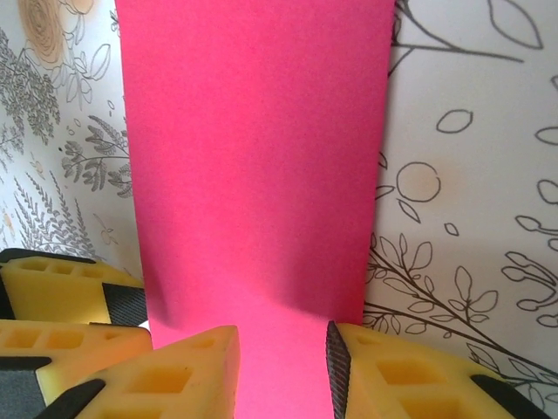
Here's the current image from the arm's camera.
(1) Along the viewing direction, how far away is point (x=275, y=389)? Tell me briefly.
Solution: The depth of point (x=275, y=389) is 119 mm.
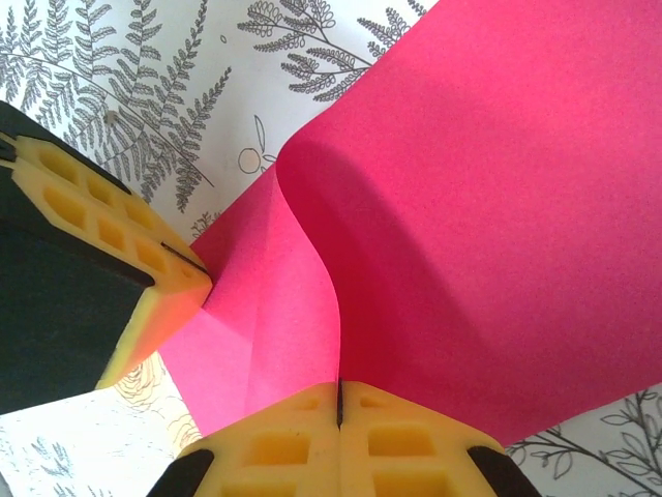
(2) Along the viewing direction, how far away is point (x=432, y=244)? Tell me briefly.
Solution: The depth of point (x=432, y=244) is 99 mm.
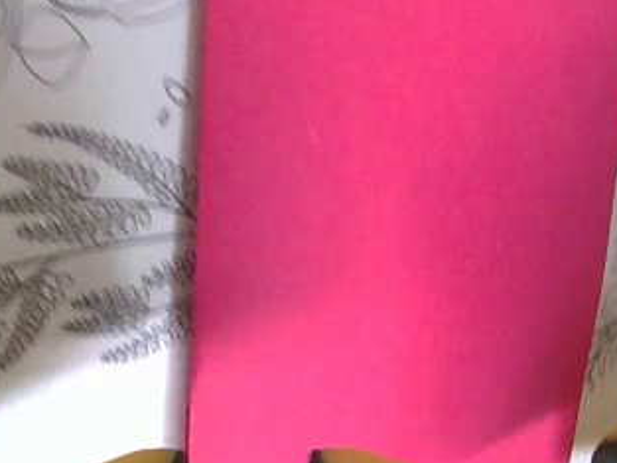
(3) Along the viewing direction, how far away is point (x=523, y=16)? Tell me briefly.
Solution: The depth of point (x=523, y=16) is 140 mm.
